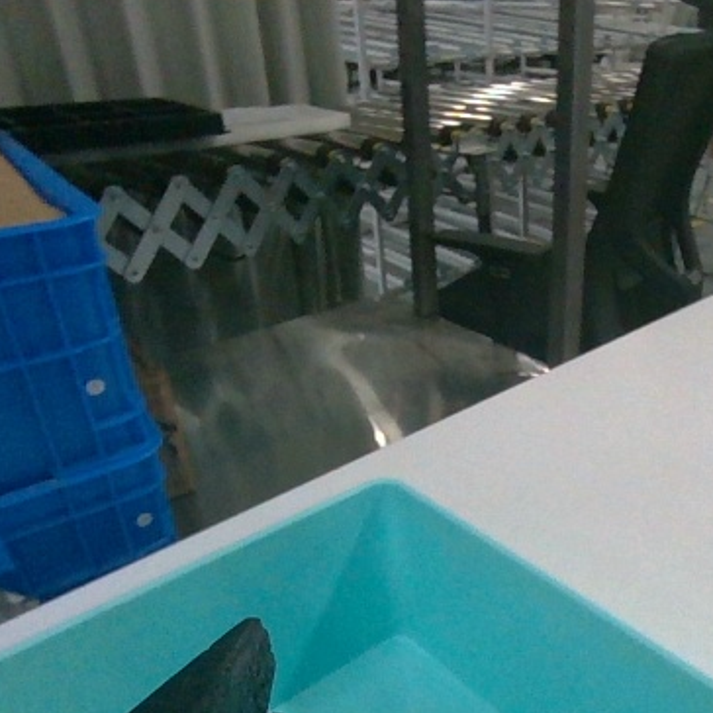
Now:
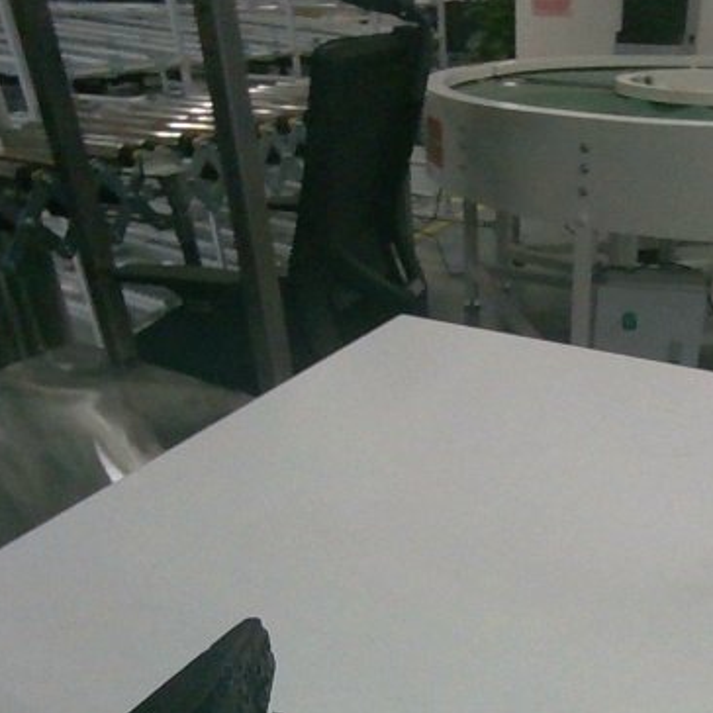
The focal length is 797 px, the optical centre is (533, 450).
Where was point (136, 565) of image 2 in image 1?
[507, 468]
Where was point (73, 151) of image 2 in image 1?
[419, 127]
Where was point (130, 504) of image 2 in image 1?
[494, 420]
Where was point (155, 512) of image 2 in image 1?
[516, 430]
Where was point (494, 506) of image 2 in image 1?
out of view
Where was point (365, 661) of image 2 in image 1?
out of view
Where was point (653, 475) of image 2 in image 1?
out of view
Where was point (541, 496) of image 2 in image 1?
out of view
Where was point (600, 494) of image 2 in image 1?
out of view
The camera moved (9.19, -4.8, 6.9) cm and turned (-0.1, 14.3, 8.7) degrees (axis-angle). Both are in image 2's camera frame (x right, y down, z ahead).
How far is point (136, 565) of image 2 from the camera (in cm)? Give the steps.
Match in image 1: (507, 468)
Lens distortion: small
Without the rotation = (507, 468) rotated by (0.1, -14.3, -8.7) degrees = (306, 487)
Disparity in x = 306 - 136 = 170 px
Pixels from centre = 306 - 533 = -227 px
Depth = (focal length × move right - pixels from centre × move ahead) / disparity = (797 × 9.19 - (-227) × 6.9) / 170 = (7324.43 - (-1566.3)) / 170 = 8890.73 / 170 = 52.3 cm
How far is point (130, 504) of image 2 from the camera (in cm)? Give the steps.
Match in image 1: (494, 420)
Lens distortion: small
Without the rotation = (494, 420) rotated by (0.1, -14.3, -8.7) degrees = (284, 439)
Disparity in x = 284 - 130 = 154 px
Pixels from centre = 284 - 533 = -249 px
Depth = (focal length × move right - pixels from centre × move ahead) / disparity = (797 × 9.19 - (-249) × 6.9) / 154 = (7324.43 - (-1718.1)) / 154 = 9042.53 / 154 = 58.7 cm
